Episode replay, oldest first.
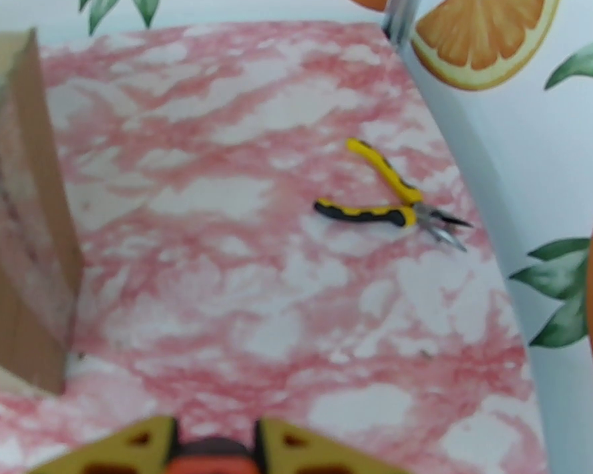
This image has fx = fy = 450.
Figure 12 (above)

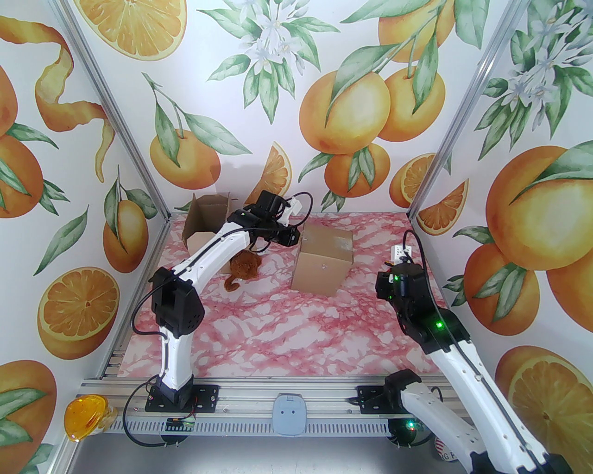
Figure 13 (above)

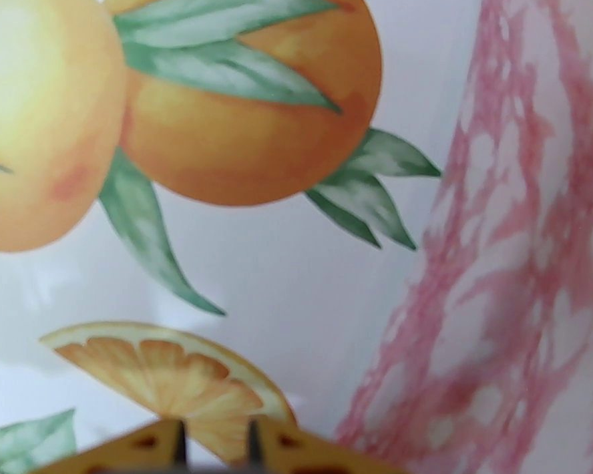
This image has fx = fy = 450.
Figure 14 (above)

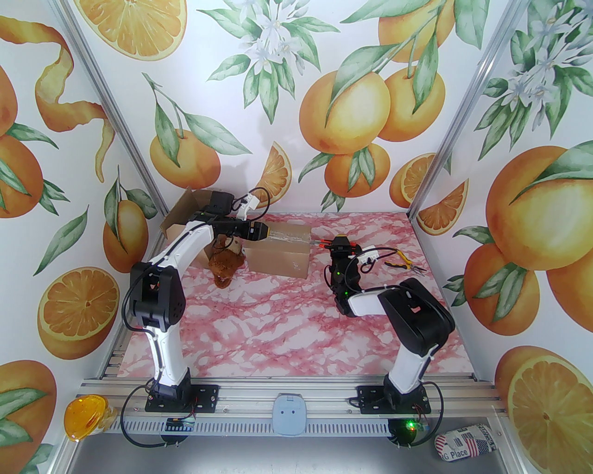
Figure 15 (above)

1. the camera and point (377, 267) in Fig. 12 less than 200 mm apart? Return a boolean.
false
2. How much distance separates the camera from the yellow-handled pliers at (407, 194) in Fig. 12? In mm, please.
The depth is 415 mm.
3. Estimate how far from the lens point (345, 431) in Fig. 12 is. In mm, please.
It's about 317 mm away.
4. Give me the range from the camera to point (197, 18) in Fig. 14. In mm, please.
Roughly 355 mm.
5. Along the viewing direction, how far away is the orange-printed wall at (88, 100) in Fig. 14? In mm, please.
Approximately 364 mm.
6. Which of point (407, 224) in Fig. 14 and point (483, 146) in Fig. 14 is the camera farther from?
Point (407, 224) in Fig. 14 is farther.
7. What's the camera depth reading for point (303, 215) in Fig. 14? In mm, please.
About 424 mm.
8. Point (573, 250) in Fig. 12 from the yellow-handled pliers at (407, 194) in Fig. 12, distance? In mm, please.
It's about 180 mm.
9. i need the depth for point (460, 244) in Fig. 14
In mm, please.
It's 353 mm away.
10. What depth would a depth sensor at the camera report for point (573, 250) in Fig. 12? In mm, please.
It's about 355 mm away.
